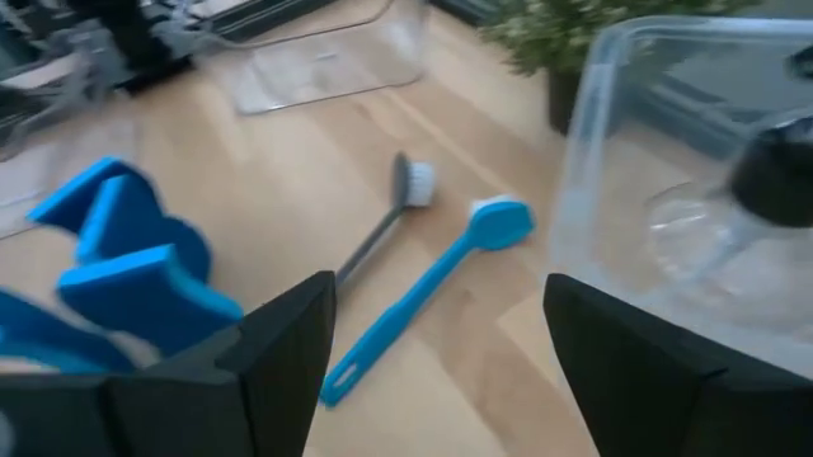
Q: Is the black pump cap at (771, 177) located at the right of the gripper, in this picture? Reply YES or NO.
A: YES
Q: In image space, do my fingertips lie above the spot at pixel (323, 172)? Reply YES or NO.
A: NO
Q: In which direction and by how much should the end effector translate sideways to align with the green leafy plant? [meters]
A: right 0.080m
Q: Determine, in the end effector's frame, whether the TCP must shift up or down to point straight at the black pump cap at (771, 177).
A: up
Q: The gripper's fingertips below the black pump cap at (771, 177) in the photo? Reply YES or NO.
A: YES
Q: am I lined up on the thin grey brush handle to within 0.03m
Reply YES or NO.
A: NO
